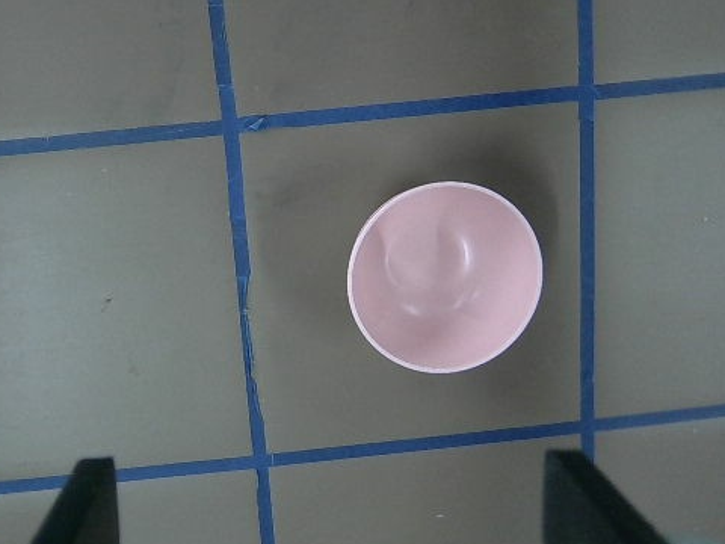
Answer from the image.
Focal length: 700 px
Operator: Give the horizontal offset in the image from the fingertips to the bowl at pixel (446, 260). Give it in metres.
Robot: right: 0.102 metres
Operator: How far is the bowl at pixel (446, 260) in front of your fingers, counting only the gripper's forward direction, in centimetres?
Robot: about 31.5 centimetres
